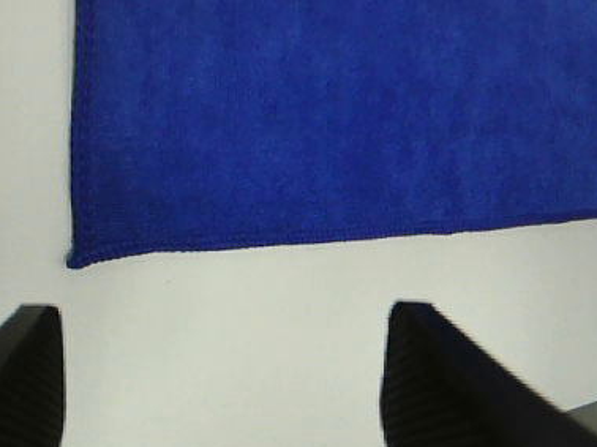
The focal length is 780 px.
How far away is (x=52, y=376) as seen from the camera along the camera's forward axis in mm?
110

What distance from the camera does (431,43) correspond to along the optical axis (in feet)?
1.028

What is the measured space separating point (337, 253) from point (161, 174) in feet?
0.268

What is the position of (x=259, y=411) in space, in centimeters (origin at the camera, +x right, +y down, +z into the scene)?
(-1.4, 6.4, 27.6)

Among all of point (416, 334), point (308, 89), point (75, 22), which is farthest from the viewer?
point (308, 89)

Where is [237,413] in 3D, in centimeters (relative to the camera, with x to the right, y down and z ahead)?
(-2.1, 6.4, 27.0)

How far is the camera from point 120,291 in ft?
0.774

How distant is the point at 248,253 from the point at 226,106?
0.051 meters

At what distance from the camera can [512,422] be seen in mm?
89

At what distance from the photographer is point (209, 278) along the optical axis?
0.256 m

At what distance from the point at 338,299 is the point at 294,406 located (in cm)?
4.1

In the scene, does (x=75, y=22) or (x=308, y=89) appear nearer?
(x=75, y=22)

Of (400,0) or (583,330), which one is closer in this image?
(400,0)

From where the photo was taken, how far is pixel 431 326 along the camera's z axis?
0.111 metres

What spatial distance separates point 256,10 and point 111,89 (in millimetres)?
61

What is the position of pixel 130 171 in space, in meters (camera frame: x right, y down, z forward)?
(-0.051, -0.016, 0.232)

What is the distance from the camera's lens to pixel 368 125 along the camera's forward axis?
295 millimetres

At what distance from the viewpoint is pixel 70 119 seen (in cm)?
22.0

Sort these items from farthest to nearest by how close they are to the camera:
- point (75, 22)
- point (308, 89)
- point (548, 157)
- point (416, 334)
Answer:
point (548, 157)
point (308, 89)
point (75, 22)
point (416, 334)

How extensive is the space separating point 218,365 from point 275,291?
32mm

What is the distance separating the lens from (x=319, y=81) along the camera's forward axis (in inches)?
10.91

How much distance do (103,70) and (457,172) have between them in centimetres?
16.4

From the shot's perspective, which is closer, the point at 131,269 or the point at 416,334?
the point at 416,334
